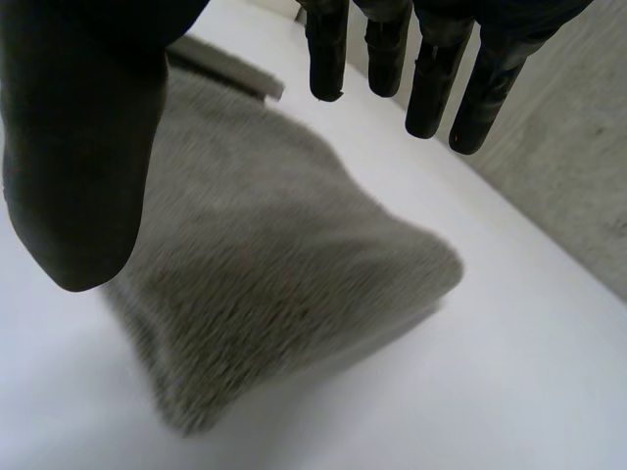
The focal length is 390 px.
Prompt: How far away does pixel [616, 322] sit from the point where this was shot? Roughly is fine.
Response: ~481 mm

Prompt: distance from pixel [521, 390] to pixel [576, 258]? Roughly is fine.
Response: ~343 mm

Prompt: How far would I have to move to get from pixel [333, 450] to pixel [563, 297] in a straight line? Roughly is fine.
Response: ~396 mm

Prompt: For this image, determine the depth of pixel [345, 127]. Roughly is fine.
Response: ~546 mm

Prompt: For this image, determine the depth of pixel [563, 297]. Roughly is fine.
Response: ~471 mm

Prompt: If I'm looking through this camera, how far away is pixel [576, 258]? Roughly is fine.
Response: ~569 mm

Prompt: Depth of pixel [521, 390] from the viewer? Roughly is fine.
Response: ~322 mm

